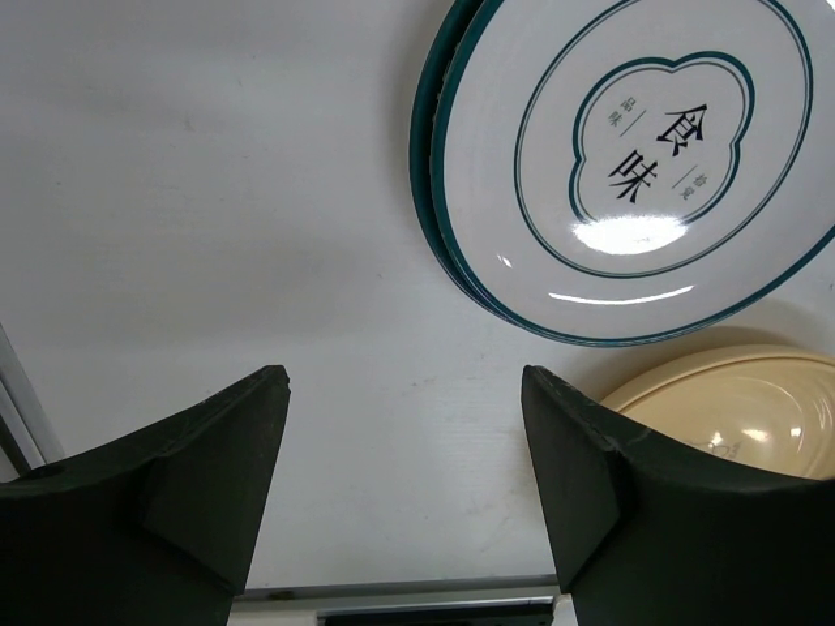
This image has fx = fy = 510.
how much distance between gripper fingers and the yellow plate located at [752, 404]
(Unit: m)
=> 0.253 meters
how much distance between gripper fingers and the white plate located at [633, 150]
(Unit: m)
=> 0.133 meters
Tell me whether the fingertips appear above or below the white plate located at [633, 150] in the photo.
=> below
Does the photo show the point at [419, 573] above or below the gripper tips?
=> below
